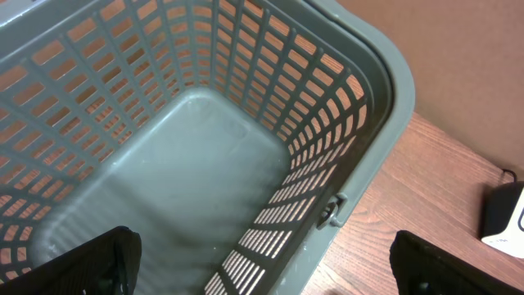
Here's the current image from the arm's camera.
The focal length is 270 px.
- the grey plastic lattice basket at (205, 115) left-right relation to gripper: left
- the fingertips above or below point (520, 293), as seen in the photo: above
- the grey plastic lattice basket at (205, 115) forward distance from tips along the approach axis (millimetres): 375
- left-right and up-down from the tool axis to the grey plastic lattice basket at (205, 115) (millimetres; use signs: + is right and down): [-102, 83]
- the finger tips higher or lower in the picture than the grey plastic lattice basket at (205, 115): lower
